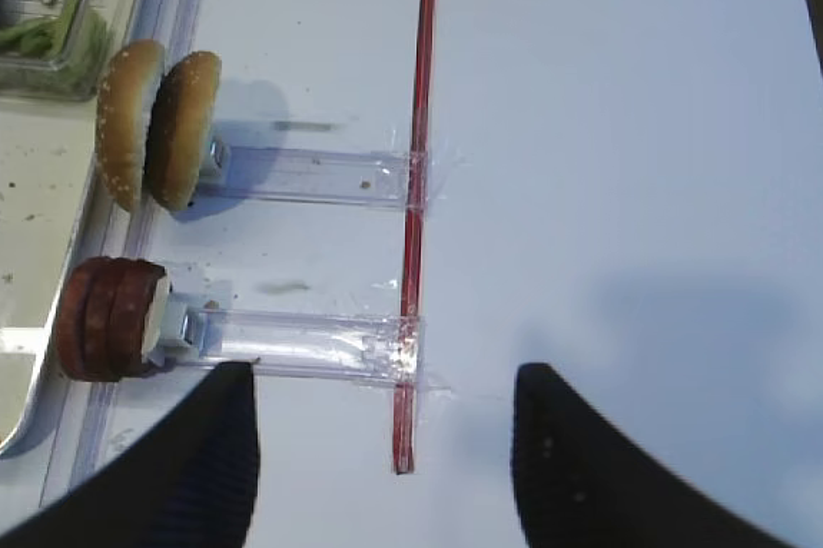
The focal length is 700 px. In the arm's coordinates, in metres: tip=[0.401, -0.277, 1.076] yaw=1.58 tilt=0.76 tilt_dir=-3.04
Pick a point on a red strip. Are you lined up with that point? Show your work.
Red strip: at (402, 434)
Spot straight below the gripper: (422, 477)
Gap right in the image: about -0.010 m
Gap up in the image: about 0.021 m
Image right, in the arm's axes = (cos(yaw), sin(yaw)) = (cos(1.58), sin(1.58)) = (-0.009, 1.000)
Image up, in the arm's axes = (-sin(yaw), cos(yaw)) = (-1.000, -0.009)
Move = gap right * image right + gap up * image up = -0.010 * (-0.009, 1.000) + 0.021 * (-1.000, -0.009) = (-0.021, -0.010) m
Goal = tip + move = (0.401, -0.277) + (-0.021, -0.010) = (0.380, -0.287) m
Length of the move = sqrt((-0.021)^2 + (-0.010)^2) = 0.023 m
Lined up (within 0.02 m)? 0.023 >= 0.02, so no
